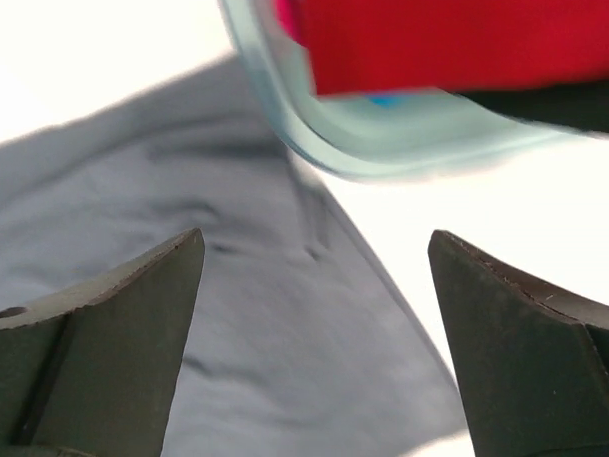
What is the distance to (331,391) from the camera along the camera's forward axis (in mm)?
333

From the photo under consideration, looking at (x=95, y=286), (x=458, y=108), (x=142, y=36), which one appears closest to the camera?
(x=95, y=286)

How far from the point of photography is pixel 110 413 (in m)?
0.08

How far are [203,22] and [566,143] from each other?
300mm

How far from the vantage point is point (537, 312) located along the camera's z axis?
7.6 centimetres

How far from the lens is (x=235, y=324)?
33.5 cm

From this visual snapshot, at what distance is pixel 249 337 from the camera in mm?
335

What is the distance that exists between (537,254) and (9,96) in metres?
0.46

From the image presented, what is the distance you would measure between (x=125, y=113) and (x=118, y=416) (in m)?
0.30

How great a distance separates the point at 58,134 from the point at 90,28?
0.09 m

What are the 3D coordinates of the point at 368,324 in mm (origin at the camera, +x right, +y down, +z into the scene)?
(53, 79, 323)

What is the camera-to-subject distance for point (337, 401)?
13.12 inches

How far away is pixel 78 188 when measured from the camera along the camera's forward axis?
341 mm

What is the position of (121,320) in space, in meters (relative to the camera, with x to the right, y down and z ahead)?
(-0.040, 0.020, 0.087)

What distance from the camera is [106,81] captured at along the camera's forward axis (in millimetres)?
330

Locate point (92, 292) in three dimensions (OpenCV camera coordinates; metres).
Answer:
(-0.047, 0.014, 0.087)

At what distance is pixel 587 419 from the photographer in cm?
6.2

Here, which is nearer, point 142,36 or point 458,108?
point 458,108

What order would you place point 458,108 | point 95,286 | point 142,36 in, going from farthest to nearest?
point 142,36 > point 458,108 > point 95,286

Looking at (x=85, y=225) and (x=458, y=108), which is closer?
(x=458, y=108)

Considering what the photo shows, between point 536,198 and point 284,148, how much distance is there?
20.2cm

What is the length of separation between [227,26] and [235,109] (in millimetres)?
66

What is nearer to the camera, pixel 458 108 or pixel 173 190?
pixel 458 108
